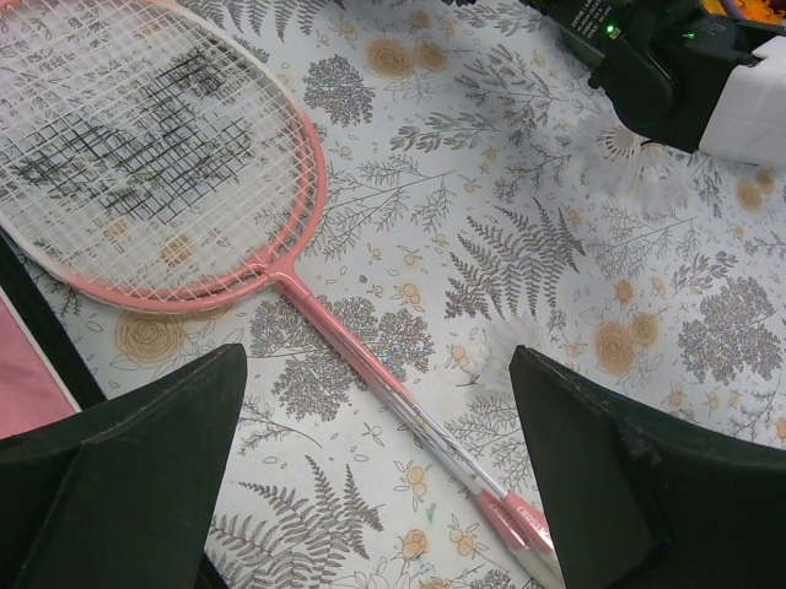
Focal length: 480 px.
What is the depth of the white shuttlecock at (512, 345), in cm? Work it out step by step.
Physical size ~ 6.3 cm
Opposite edges: (505, 394), (517, 317)
Size in the image = sqrt((517 - 505)**2 + (394 - 317)**2) = 78 px
Depth = focal length * physical size / size in the image = 480 * 6.3 / 78 = 38.8 cm
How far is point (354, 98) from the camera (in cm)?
38.3
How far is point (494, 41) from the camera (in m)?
0.449
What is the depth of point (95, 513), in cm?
7.3
